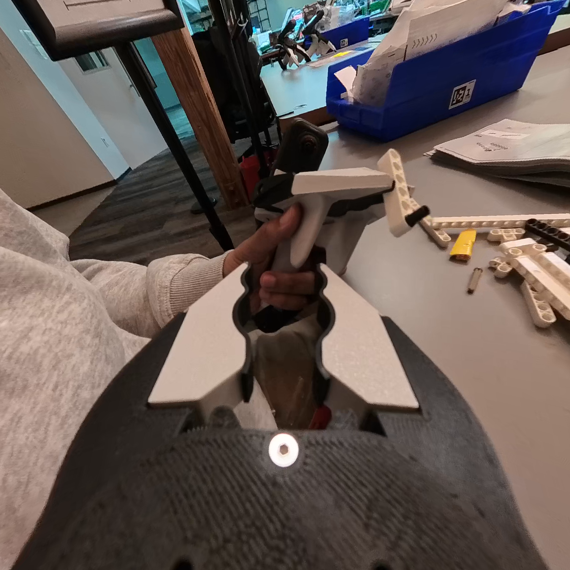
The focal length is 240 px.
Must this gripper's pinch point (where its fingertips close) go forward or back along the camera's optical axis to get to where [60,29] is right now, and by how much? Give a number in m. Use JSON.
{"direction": "forward", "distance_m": 0.131}

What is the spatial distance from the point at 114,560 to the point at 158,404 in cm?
2.8

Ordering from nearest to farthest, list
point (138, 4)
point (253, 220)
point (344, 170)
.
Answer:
1. point (344, 170)
2. point (138, 4)
3. point (253, 220)

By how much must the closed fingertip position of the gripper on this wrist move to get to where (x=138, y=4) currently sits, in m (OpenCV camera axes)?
(-0.216, -0.399, 0.199)

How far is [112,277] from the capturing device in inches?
10.82

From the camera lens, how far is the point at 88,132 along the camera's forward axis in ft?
10.517

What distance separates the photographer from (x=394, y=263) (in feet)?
0.741

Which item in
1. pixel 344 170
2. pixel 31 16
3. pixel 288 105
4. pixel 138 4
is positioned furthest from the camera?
pixel 288 105

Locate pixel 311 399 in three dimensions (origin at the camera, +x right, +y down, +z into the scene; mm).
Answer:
(26, 114, 239)

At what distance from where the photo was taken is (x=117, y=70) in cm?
362.5

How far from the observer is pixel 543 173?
0.791ft

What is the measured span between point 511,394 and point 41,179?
16.054ft

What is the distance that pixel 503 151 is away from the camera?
0.931 feet

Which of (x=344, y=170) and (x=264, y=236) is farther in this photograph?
(x=264, y=236)

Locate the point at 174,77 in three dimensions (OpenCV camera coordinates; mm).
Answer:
(-630, -1182, 1365)

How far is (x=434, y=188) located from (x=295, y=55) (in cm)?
150.2

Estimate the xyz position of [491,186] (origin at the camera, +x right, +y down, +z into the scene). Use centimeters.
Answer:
(22.9, -10.9, 26.5)

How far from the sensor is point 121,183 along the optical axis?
352.1 centimetres

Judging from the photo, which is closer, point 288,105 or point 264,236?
point 264,236

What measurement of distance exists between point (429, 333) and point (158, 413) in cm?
17.7

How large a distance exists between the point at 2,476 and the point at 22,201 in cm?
505.3

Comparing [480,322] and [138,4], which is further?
[138,4]

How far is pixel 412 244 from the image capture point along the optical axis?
0.237 meters

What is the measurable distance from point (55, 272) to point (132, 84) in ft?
17.621

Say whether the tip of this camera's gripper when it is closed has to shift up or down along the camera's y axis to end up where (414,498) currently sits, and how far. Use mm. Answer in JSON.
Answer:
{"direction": "down", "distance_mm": 53}

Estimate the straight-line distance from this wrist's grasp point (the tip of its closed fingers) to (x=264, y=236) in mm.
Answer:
35

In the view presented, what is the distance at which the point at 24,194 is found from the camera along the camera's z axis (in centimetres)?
333.3
